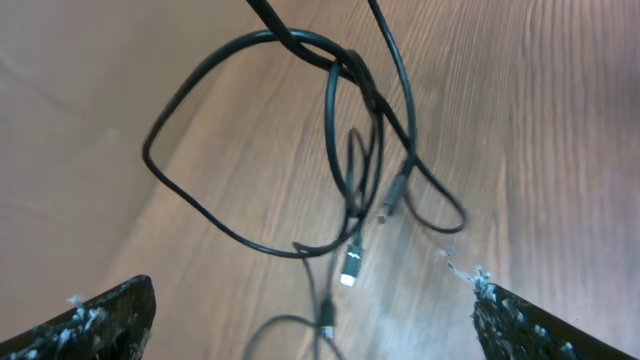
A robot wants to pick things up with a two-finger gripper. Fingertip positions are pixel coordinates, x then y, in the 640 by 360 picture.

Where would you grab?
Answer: [[356, 174], [377, 178]]

